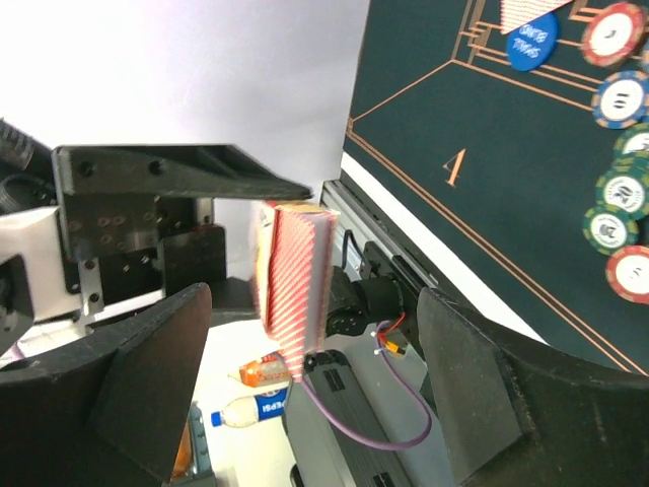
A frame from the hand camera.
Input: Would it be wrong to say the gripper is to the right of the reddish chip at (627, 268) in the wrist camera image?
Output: yes
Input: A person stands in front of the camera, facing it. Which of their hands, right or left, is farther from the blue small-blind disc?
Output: right
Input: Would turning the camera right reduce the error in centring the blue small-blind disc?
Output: yes
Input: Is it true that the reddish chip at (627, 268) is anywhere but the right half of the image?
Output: no
